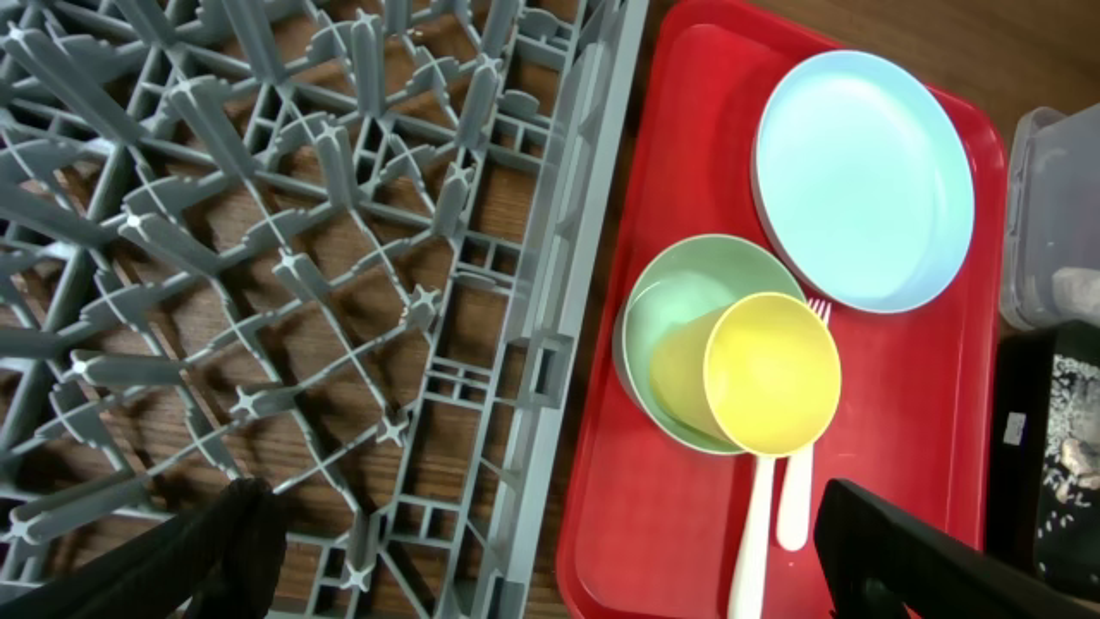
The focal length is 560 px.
Q1. If I'm looking through this camera, how far away is the red tray?
A1. Looks like 33.2 centimetres.

Q2. What's the camera depth reading for the yellow cup?
A2. Maybe 32.0 centimetres.

Q3. Compute the depth of the thin white utensil at column 793, row 521 in camera coordinates.
A3. Close to 34.5 centimetres.

Q4. In the real world, how wide is the yellow cup?
A4. I'd say 8.3 centimetres.

